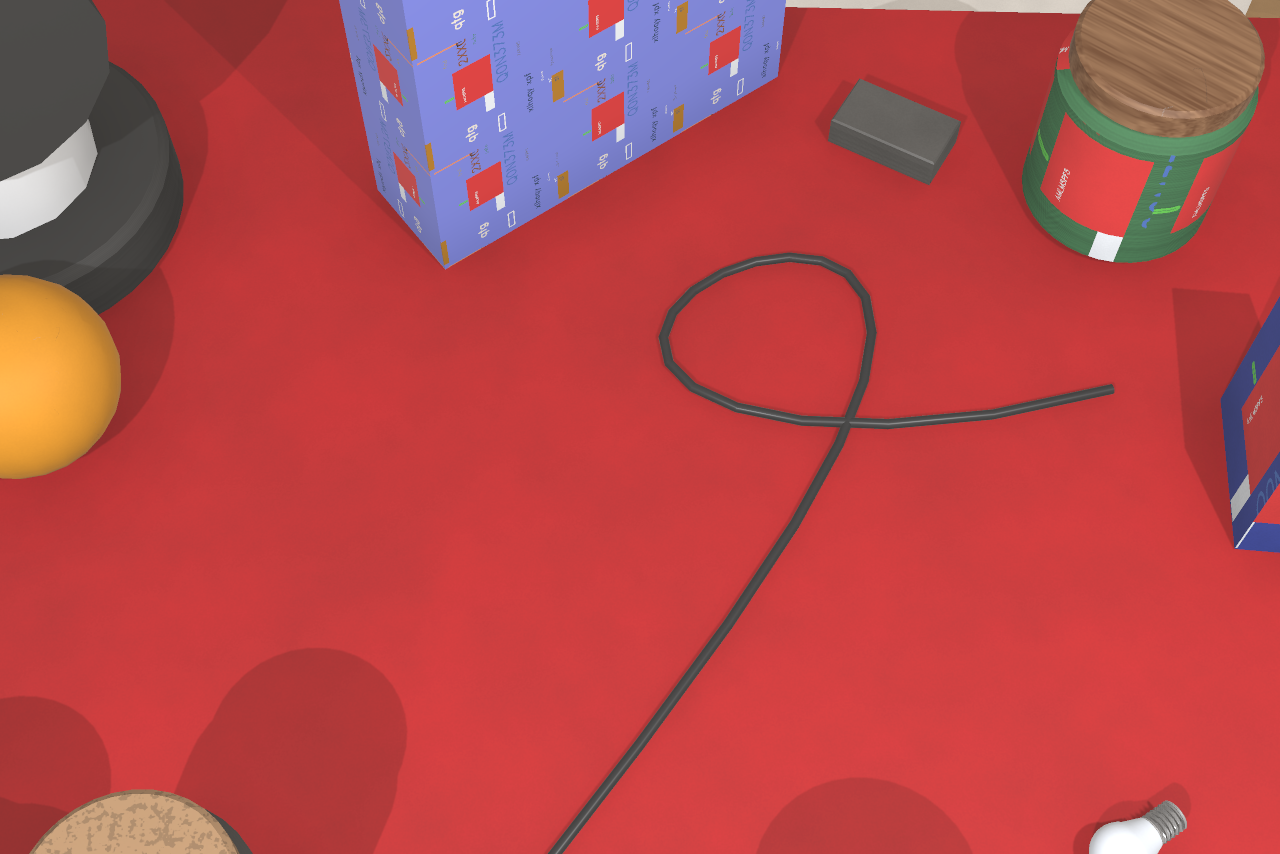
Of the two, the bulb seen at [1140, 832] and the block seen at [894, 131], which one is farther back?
The block
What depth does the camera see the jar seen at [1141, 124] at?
655mm
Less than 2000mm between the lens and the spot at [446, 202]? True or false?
True
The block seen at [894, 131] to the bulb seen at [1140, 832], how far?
320mm
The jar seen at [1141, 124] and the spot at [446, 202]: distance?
276mm
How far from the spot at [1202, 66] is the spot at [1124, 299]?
106mm
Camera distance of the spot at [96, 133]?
718mm
